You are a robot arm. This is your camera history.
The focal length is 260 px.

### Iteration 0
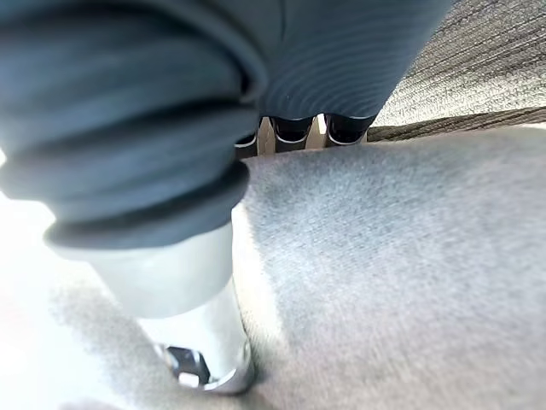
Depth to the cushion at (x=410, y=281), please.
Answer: 88mm
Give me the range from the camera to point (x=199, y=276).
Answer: 76mm
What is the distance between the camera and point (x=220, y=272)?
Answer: 80mm
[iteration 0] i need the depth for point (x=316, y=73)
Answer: 80mm

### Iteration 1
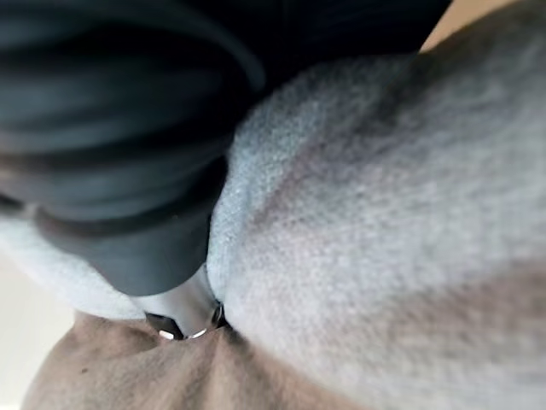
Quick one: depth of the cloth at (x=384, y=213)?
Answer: 52mm
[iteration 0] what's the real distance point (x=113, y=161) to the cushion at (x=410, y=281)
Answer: 96mm
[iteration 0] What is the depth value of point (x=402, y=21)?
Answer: 73mm
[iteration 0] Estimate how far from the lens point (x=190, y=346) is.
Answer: 83mm
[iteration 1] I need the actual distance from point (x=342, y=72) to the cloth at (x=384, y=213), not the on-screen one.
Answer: 34mm
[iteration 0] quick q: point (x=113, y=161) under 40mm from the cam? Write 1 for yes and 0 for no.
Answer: 0
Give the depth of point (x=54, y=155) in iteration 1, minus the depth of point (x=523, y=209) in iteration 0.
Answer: -36mm
